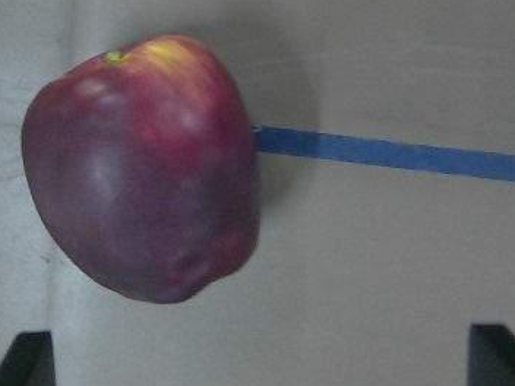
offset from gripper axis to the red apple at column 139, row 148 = left: 1.2 in, up: 1.6 in
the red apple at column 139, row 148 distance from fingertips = 2.3 in
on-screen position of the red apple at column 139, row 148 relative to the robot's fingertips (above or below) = above
